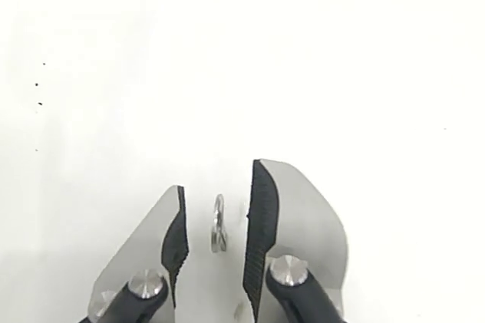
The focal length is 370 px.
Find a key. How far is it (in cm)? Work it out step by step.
Position in the image: (217, 231)
Edges: (219, 194), (219, 252)
Span in the image = 252 - 194 = 58 px
Actual span: about 2.3 cm
Depth = focal length * actual span / span in the image = 370 * 2.3 / 58 = 14.7 cm
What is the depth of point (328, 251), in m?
0.09
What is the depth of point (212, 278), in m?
0.14
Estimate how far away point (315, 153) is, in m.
0.15
